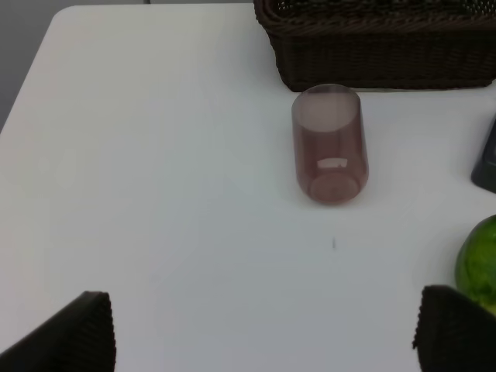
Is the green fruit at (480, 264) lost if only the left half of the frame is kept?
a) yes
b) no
a) yes
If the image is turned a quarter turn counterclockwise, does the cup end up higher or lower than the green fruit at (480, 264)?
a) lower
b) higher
a) lower
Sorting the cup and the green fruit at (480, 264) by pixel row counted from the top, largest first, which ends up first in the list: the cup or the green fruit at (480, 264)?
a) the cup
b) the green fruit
b) the green fruit
